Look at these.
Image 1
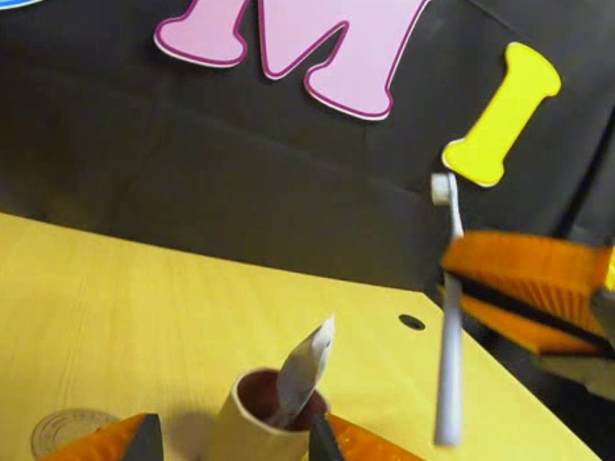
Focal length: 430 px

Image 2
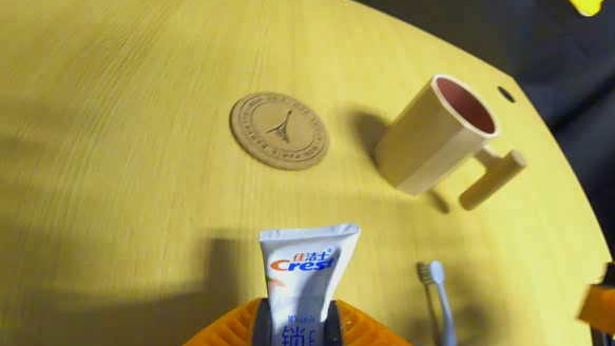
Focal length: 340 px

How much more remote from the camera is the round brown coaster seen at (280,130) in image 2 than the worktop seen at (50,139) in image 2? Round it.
4 inches
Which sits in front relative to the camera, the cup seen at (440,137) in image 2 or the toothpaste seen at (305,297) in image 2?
The toothpaste
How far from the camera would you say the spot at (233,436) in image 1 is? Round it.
10 inches
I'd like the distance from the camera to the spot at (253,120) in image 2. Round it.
11 inches
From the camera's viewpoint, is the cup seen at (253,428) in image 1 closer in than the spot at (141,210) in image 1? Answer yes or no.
Yes
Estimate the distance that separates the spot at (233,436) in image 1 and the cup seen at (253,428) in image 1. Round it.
1 inch
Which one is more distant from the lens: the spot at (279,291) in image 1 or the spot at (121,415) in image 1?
The spot at (279,291) in image 1
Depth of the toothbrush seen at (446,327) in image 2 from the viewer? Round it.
9 inches
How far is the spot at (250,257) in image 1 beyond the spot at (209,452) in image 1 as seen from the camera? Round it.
17 inches
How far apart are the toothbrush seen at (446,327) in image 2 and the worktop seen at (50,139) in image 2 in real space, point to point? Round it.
13 inches
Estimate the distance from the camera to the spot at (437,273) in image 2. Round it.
10 inches
